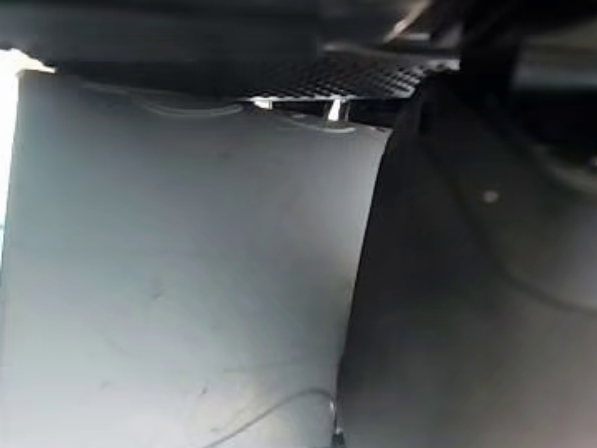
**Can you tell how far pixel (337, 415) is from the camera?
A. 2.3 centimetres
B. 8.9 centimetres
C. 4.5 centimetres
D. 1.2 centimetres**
B.

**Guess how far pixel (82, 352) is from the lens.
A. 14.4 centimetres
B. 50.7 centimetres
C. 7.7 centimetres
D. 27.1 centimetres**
C.

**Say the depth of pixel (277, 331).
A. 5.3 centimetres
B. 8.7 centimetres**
B.

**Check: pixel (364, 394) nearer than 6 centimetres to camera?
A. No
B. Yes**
A.

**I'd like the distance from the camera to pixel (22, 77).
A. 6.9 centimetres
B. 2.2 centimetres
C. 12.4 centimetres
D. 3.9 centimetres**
A.

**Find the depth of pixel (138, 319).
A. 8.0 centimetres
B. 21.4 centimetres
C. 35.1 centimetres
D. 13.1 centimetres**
A.

